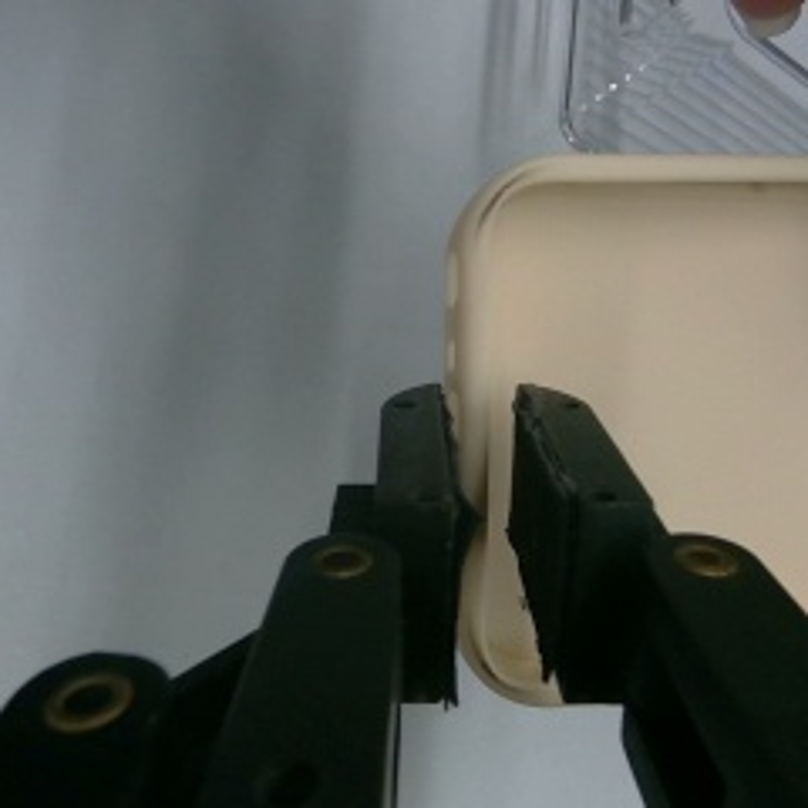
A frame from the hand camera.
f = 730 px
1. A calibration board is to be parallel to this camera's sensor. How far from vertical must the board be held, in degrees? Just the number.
58
